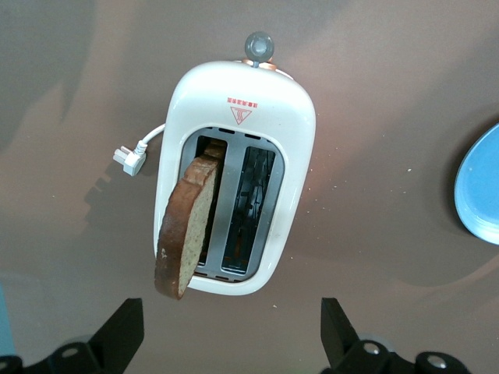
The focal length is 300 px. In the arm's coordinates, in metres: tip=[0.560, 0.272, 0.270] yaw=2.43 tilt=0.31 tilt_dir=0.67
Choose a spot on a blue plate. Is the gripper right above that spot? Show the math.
Blue plate: at (477, 181)
Spot straight below the gripper: (248, 205)
Offset right in the picture ≈ 0.305 m
Offset up in the picture ≈ -0.033 m, ignoring height (the point only appears above the landing spot because of the viewpoint)
Picture right, in the arm's axes = (cos(yaw), sin(yaw)) = (cos(2.43), sin(2.43)) = (-0.757, 0.653)
Picture up, in the arm's axes = (-sin(yaw), cos(yaw)) = (-0.653, -0.757)
Move = offset right × picture right + offset up × picture up = 0.305 × (-0.757, 0.653) + (-0.033) × (-0.653, -0.757) = (-0.209, 0.224) m
New position = tip + move = (0.560, 0.272) + (-0.209, 0.224) = (0.351, 0.496) m
Length of the move = √((-0.209)² + 0.224²) = 0.306 m
Lined up (within 0.02 m)? 0.306 ≥ 0.02, so no
